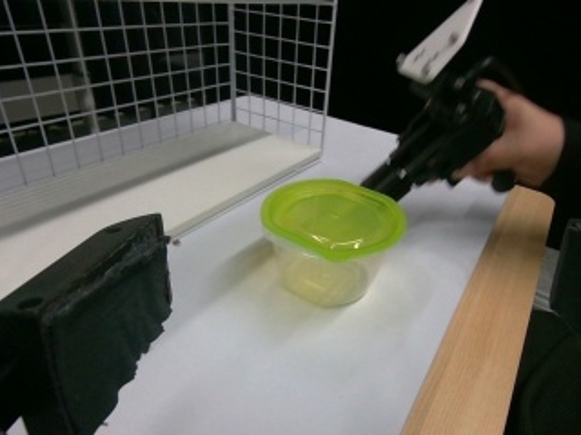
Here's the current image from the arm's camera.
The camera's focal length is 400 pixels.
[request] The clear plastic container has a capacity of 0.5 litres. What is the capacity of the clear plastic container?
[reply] 0.5 litres.
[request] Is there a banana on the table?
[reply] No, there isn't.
[request] Which is closest to the camera between the surface at (365, 303) and the surface at (574, 191)?
[reply] surface at (365, 303)
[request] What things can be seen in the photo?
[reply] A lidded plastic container, a white wire grid, a white board, a wooden strip, black gripper parts and a person's hand are in view.
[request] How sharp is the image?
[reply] Slightly soft and grainy.
[request] How far is the lime-green lid seen at (329, 232) from me, looking through this camera in centimeters? Digits only.
[reply] 28.8
